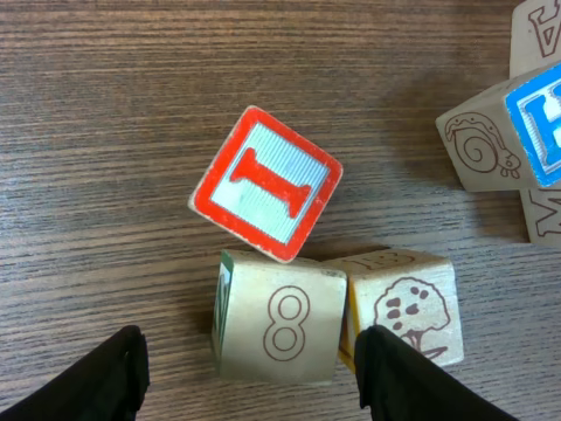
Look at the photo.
Estimate the camera's range to the spot at pixel (185, 45). Give it in cm.
12.1 centimeters
Please determine how far apart the spot at pixel (54, 69) and the spot at pixel (307, 52) are. Give it in cm.
8.1 centimeters
Find the depth of the spot at pixel (54, 69). Give it in cm.
11.1 centimeters
Distance from the spot at pixel (355, 262) to the spot at pixel (185, 45) in cm?
8.8 centimeters
Which is at a greater distance from the camera, the spot at pixel (445, 90) or the spot at pixel (112, 192)?
the spot at pixel (445, 90)
How far does the spot at pixel (112, 192) sit from the spot at pixel (482, 43) in cm?
14.3 centimeters
farther from camera: the spot at pixel (355, 262) than the spot at pixel (482, 43)?
no
